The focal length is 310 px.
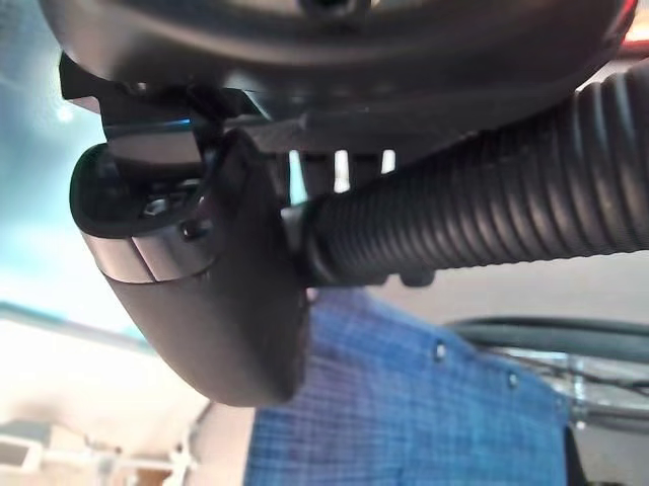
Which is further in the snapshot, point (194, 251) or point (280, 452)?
point (280, 452)

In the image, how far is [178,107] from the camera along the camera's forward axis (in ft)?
0.176

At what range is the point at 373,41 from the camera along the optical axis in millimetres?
43

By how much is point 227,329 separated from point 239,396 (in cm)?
2.9

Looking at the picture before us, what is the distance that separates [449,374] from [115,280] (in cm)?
23.0

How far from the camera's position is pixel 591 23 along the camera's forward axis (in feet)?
0.137

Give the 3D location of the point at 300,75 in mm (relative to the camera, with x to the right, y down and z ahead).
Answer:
(-4, -28, 47)

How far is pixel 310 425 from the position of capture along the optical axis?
15.4cm

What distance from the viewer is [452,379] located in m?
0.228

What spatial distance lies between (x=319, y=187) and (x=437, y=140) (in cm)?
6.1

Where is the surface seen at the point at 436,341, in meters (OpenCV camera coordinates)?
(0.084, 0.066, 0.227)

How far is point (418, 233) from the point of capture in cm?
6.7

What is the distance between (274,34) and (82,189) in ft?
0.161

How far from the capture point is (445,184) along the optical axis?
0.063 m

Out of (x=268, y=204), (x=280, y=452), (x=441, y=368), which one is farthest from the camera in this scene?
(x=441, y=368)

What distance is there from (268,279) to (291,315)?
0.053 feet

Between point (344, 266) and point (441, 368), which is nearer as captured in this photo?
point (344, 266)

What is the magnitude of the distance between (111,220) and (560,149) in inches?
3.17

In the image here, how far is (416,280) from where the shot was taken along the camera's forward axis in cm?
13.3

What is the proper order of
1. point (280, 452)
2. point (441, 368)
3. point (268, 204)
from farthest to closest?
point (441, 368) > point (280, 452) > point (268, 204)

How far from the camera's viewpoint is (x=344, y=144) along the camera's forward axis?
0.247ft

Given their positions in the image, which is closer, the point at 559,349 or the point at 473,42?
the point at 473,42

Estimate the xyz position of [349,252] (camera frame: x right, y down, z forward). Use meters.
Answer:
(0.006, 0.000, 0.077)
